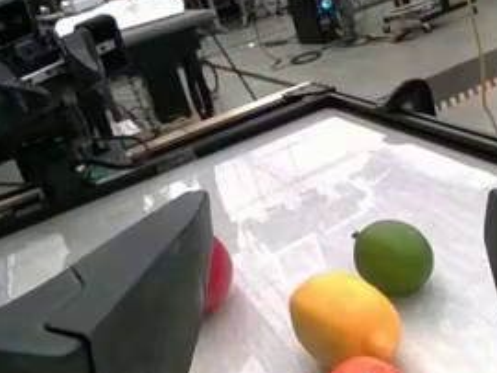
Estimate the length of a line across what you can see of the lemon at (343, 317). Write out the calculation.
Actual size: about 6.1 cm
Endpoints: (293, 324), (395, 311)
Size in pixels = sqrt((395 - 293)^2 + (324 - 311)^2) = 103 px
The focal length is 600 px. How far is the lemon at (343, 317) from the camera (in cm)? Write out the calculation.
Depth = focal length * actual size / size in pixels = 600 * 6.1 / 103 = 35.5 cm
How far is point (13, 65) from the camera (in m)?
0.566
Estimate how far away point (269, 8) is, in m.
5.842
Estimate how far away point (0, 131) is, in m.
0.546
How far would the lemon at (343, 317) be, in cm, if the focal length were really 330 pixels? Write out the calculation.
Depth = focal length * actual size / size in pixels = 330 * 6.1 / 103 = 19.5 cm
